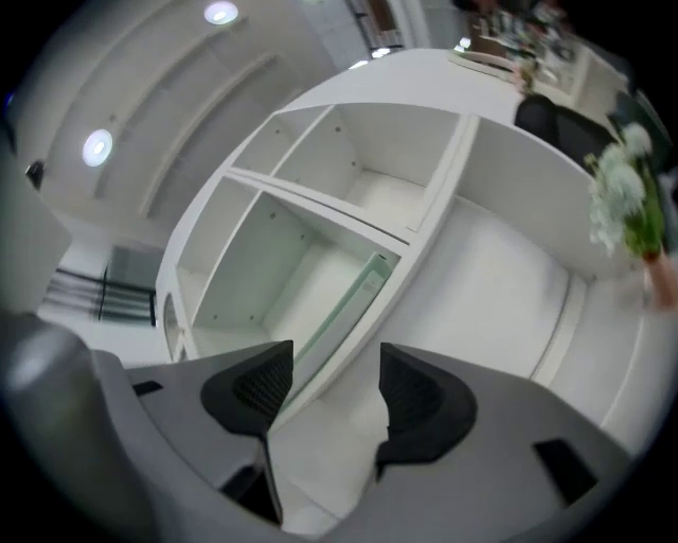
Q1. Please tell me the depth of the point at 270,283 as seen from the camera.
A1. 0.469 meters from the camera.

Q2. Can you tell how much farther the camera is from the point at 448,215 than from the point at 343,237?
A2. The point at 448,215 is farther by 0.091 meters.

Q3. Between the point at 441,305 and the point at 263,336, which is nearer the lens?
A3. Should be the point at 441,305.

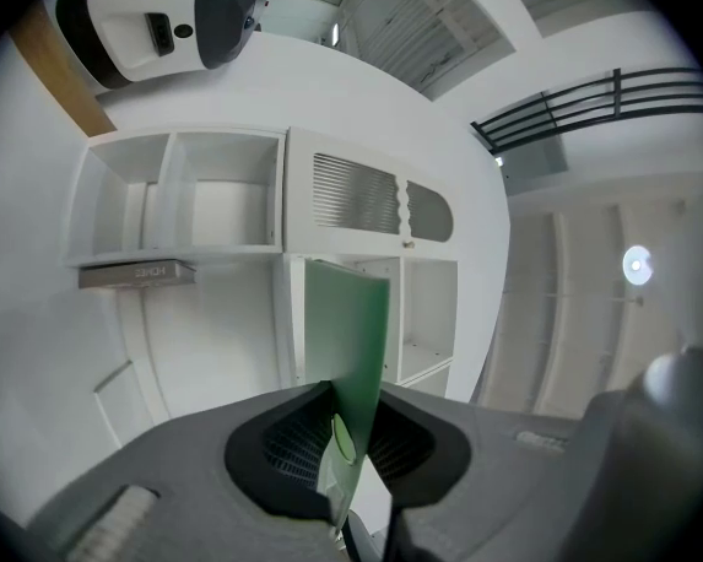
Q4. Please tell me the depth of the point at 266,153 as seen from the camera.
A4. 0.406 meters from the camera.

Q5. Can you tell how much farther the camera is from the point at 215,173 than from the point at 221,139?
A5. The point at 215,173 is farther by 0.131 meters.

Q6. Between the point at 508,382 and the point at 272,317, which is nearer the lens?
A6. Should be the point at 272,317.

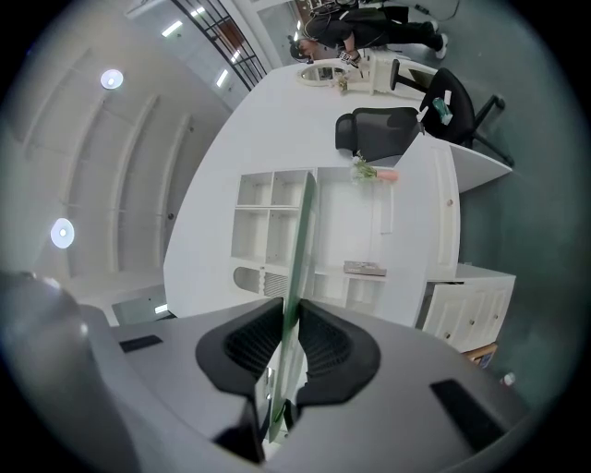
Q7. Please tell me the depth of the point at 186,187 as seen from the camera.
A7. 3.857 meters from the camera.

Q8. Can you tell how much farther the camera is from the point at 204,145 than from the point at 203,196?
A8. The point at 204,145 is farther by 2.159 meters.

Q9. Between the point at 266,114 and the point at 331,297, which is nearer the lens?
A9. Should be the point at 331,297.

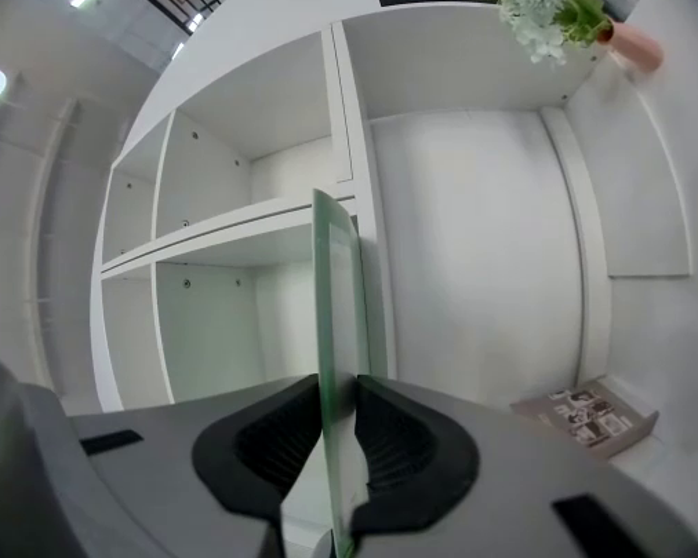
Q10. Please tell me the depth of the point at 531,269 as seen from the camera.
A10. 0.339 meters from the camera.

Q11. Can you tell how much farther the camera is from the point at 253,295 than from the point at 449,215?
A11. The point at 253,295 is farther by 0.084 meters.

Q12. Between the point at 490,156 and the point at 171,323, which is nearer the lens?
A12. Should be the point at 171,323.

